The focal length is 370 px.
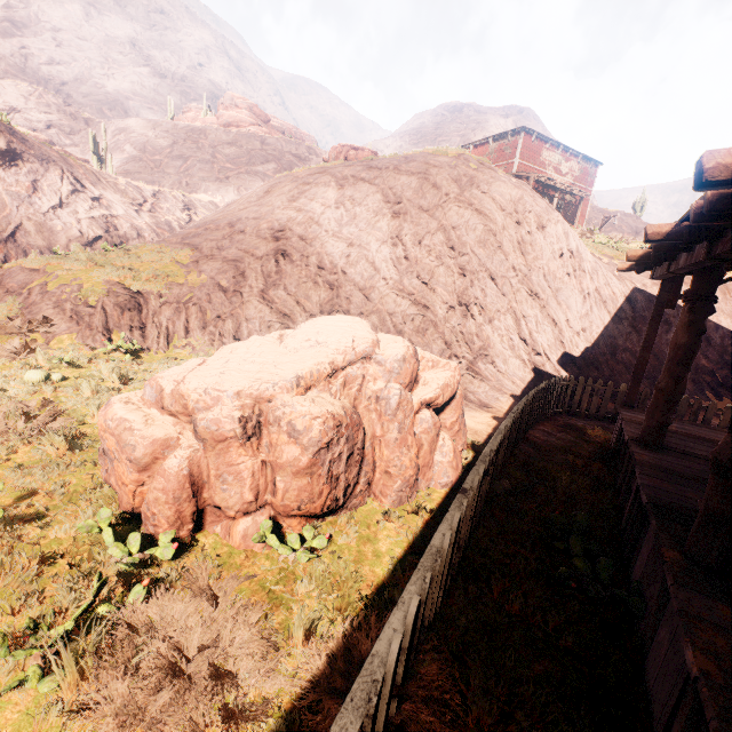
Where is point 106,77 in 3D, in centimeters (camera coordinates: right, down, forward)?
(-4703, -5242, 6644)

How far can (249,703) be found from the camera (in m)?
2.33

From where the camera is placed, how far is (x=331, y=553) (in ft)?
12.4

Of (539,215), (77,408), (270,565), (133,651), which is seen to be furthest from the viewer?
(539,215)

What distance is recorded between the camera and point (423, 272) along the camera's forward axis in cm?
1202

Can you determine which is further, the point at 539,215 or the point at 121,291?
the point at 539,215

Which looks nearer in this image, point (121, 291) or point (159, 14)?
point (121, 291)

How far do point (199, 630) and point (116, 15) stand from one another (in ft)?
378

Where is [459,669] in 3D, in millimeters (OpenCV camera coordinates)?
(710, 2314, 2789)

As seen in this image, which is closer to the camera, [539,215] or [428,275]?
[428,275]

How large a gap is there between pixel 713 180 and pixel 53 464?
6.54 m

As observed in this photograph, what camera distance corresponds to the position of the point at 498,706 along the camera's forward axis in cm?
257

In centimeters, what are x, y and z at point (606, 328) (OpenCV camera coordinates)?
(804, -124, 1222)

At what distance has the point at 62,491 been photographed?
160 inches

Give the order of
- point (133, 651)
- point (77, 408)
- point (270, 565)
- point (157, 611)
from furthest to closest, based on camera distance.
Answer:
1. point (77, 408)
2. point (270, 565)
3. point (157, 611)
4. point (133, 651)

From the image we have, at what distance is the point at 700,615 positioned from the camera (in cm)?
238

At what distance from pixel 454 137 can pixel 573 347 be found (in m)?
65.8

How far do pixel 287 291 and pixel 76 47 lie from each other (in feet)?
305

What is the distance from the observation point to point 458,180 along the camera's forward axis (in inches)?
540

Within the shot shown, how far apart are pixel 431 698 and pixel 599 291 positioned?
13777 mm

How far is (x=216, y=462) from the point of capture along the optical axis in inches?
141

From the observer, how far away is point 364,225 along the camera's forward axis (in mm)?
13414

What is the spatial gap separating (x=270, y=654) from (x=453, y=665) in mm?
1318
